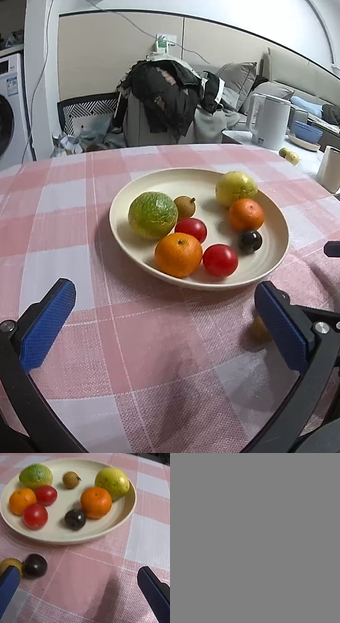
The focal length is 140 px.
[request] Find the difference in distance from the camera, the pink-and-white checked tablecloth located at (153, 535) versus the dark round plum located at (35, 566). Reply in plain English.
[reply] The depth of the pink-and-white checked tablecloth located at (153, 535) exceeds that of the dark round plum located at (35, 566) by 47 millimeters.
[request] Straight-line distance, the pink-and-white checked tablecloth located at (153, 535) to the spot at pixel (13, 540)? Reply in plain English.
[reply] Straight-line distance, the pink-and-white checked tablecloth located at (153, 535) to the spot at pixel (13, 540): 180 millimeters.
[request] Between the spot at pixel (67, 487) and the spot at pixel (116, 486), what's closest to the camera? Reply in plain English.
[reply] Between the spot at pixel (67, 487) and the spot at pixel (116, 486), the one closer to the camera is the spot at pixel (116, 486).
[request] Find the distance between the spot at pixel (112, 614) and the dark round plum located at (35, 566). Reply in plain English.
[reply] The distance from the spot at pixel (112, 614) to the dark round plum located at (35, 566) is 85 millimeters.
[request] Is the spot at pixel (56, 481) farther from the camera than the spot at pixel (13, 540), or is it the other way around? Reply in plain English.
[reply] Depth comparison of the spot at pixel (56, 481) and the spot at pixel (13, 540): the farther is the spot at pixel (56, 481).
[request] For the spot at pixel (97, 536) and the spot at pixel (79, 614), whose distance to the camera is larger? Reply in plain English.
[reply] In this photo, of the spot at pixel (97, 536) and the spot at pixel (79, 614), the more distant one is the spot at pixel (97, 536).
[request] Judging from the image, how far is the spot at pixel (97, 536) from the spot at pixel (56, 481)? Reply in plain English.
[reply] The 3D distance between the spot at pixel (97, 536) and the spot at pixel (56, 481) comes to 148 millimeters.
